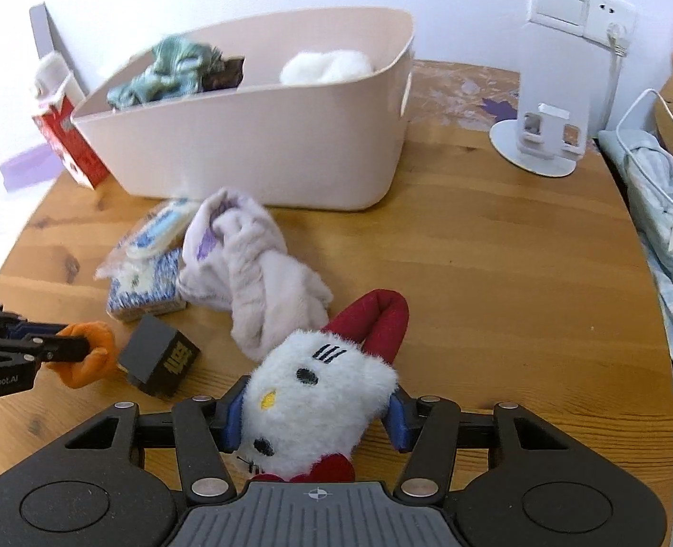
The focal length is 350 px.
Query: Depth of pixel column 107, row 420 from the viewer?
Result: 7.0cm from the camera.
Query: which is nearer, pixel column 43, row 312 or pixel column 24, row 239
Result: Should be pixel column 43, row 312.
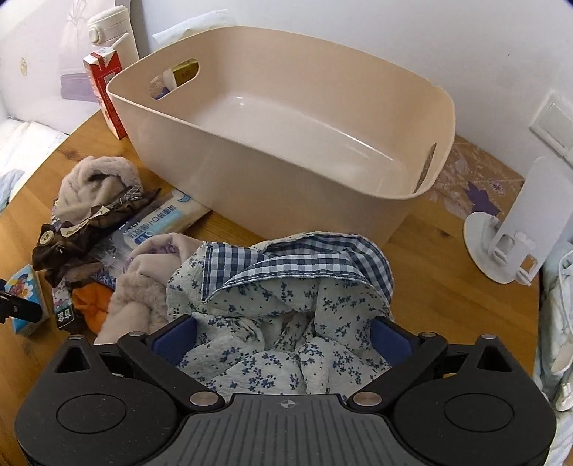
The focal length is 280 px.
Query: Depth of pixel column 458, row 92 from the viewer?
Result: 34.3cm from the camera.
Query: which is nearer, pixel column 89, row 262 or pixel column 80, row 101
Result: Should be pixel column 89, row 262.
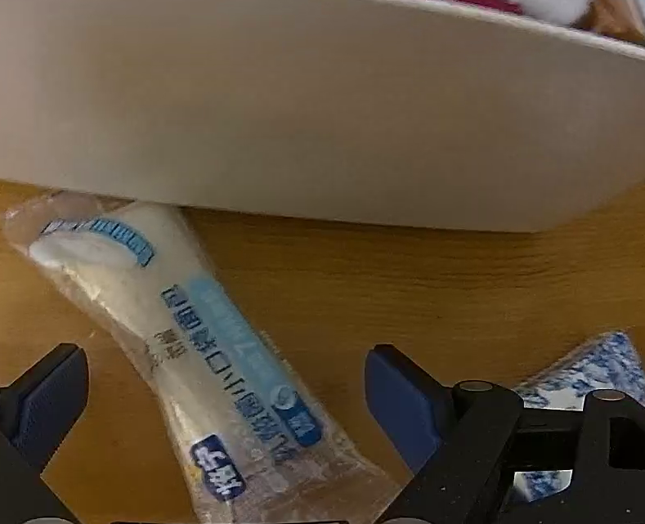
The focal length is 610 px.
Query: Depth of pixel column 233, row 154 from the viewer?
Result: 14.2cm from the camera.
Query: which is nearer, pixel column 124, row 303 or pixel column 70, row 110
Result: Should be pixel column 70, row 110.
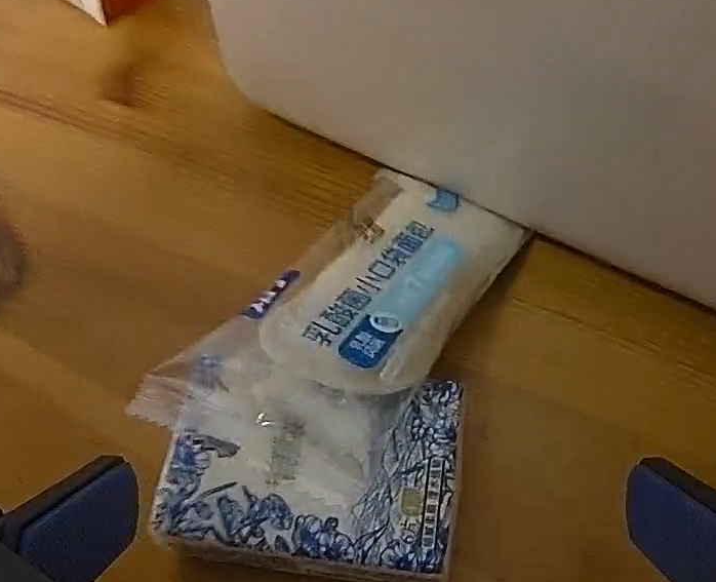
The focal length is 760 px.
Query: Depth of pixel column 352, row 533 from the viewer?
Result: 14.8cm from the camera.
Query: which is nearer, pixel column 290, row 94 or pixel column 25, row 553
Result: Should be pixel column 25, row 553.
